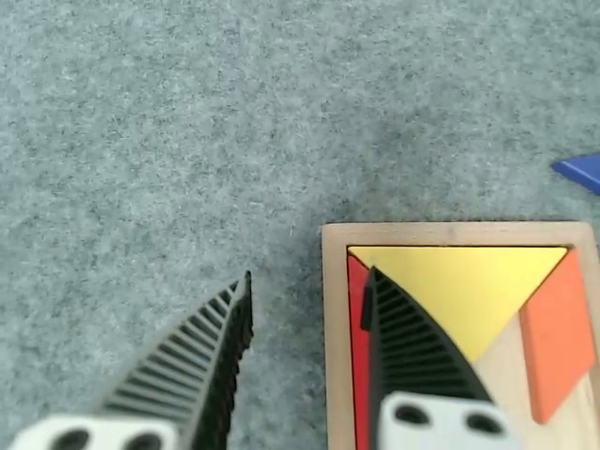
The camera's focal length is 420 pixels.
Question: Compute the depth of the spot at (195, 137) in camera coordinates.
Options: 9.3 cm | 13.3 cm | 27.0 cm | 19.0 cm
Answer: 19.0 cm

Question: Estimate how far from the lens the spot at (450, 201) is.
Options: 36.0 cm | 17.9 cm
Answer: 17.9 cm

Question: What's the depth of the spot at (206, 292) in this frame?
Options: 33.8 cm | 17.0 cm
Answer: 17.0 cm

